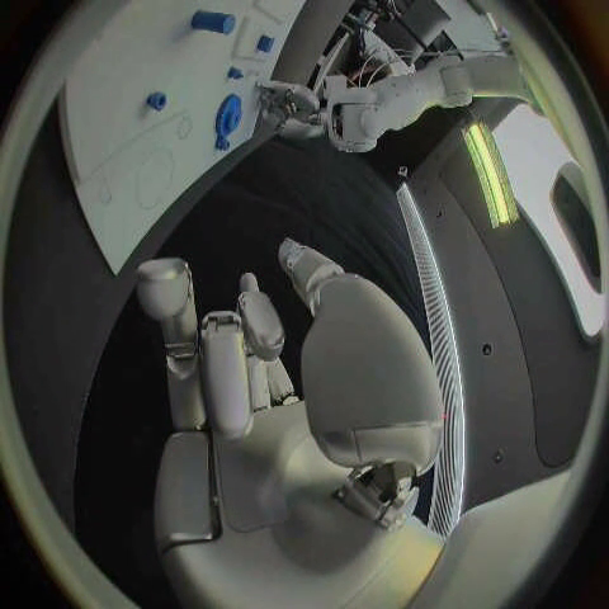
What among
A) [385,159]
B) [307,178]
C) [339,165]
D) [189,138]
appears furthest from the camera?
[385,159]

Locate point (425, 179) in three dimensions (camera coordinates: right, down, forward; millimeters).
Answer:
(1932, -1536, 1942)

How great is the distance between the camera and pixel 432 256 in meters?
1.539

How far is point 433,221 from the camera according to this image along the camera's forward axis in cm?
167.4

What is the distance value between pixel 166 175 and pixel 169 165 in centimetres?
1.1

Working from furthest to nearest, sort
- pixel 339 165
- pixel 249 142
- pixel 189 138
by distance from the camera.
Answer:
pixel 339 165, pixel 249 142, pixel 189 138

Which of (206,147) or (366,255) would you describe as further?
(366,255)

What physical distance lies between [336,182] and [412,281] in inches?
42.40

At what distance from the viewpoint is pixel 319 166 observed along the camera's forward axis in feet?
4.254

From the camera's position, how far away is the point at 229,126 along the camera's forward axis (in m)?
0.209

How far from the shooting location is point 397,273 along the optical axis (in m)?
1.356

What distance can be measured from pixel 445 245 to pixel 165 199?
2.208 m

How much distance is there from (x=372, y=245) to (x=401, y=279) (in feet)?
1.285

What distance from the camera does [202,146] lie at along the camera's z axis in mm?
199

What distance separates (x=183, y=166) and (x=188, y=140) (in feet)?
0.109

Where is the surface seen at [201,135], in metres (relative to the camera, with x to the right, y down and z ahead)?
(-0.146, -0.200, 0.181)

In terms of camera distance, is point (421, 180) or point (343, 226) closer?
point (343, 226)

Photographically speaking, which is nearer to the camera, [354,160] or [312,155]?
[312,155]

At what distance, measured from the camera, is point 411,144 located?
194.6 centimetres

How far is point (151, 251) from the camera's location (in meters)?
0.208

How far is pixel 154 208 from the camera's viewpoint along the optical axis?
16.5cm

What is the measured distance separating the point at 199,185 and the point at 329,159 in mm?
1633

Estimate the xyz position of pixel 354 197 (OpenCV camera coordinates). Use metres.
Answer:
(0.507, -0.794, 1.426)
